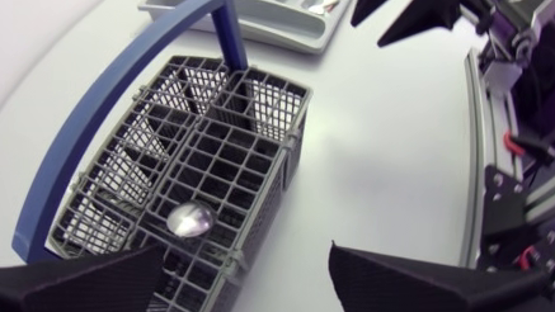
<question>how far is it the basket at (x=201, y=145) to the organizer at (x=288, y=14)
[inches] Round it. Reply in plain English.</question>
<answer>A string stretched from the basket at (x=201, y=145) to the organizer at (x=288, y=14) would measure 13 inches.</answer>
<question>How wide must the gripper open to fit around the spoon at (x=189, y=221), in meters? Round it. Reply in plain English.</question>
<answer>The spoon at (x=189, y=221) is approximately 0.02 meters in width.</answer>
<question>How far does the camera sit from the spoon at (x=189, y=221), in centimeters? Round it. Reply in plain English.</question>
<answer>The estimated depth of the spoon at (x=189, y=221) from the camera is 18 centimeters.</answer>
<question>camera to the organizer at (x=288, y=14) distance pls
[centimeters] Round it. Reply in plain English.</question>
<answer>Measured from the camera, the organizer at (x=288, y=14) is 43 centimeters away.</answer>
